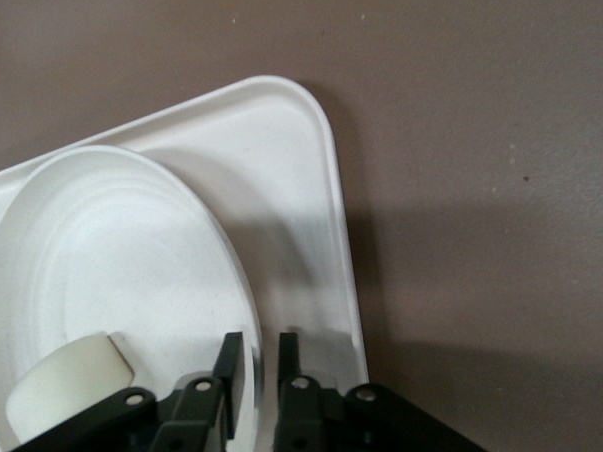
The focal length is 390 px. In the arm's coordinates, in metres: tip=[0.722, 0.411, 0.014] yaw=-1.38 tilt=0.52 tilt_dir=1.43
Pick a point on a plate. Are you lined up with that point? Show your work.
Plate: pixel (106, 246)
Spot straight below the gripper: (269, 349)
Offset right in the picture ≈ -0.093 m
Offset up in the picture ≈ 0.045 m
Picture right, in the arm's axes = (cos(yaw), sin(yaw)) = (cos(-1.38), sin(-1.38)) = (0.190, -0.982)
Picture up, in the arm's axes = (-sin(yaw), cos(yaw)) = (0.982, 0.190)
Move = offset right × picture right + offset up × picture up = -0.093 × (0.190, -0.982) + 0.045 × (0.982, 0.190) = (0.027, 0.100) m
Target = tip + move = (0.722, 0.411) + (0.027, 0.100) = (0.749, 0.511) m
Distance to move = √(0.027² + 0.100²) = 0.104 m
Lined up (within 0.02 m)? 0.104 ≥ 0.02, so no
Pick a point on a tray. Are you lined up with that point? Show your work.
Tray: pixel (250, 144)
Spot straight below the gripper: (269, 349)
Offset right in the picture ≈ -0.008 m
Offset up in the picture ≈ 0.092 m
Picture right, in the arm's axes = (cos(yaw), sin(yaw)) = (cos(-1.38), sin(-1.38)) = (0.190, -0.982)
Picture up, in the arm's axes = (-sin(yaw), cos(yaw)) = (0.982, 0.190)
Move = offset right × picture right + offset up × picture up = -0.008 × (0.190, -0.982) + 0.092 × (0.982, 0.190) = (0.089, 0.025) m
Target = tip + move = (0.722, 0.411) + (0.089, 0.025) = (0.811, 0.436) m
Distance to move = √(0.089² + 0.025²) = 0.092 m
Lined up (within 0.02 m)? 0.092 ≥ 0.02, so no
